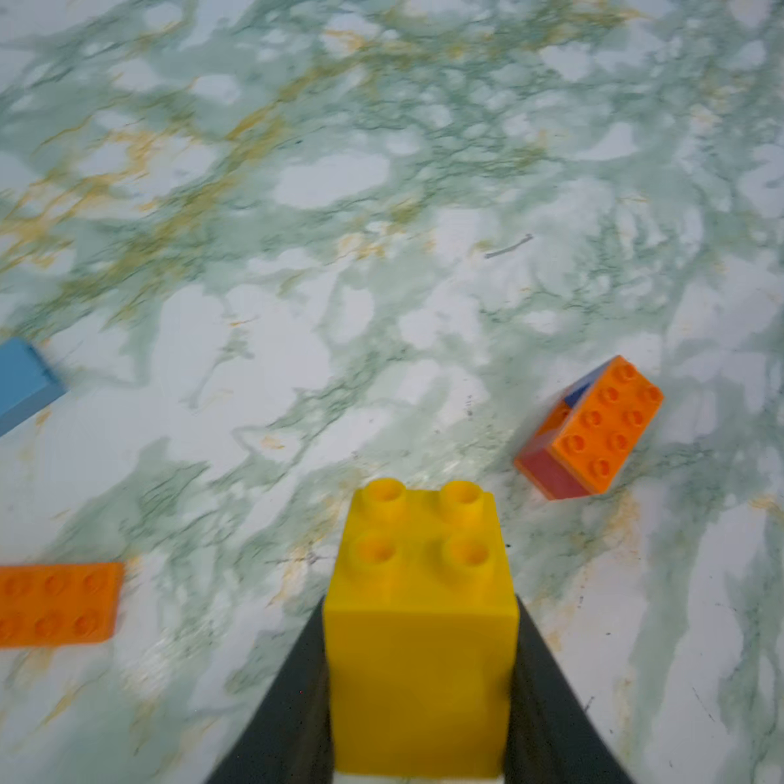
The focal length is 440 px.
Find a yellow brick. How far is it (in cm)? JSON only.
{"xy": [422, 619], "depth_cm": 7.8}
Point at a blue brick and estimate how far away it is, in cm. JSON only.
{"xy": [4, 387], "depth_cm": 21.9}
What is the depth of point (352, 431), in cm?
25.7
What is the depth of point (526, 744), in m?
0.070
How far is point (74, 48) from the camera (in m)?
0.308
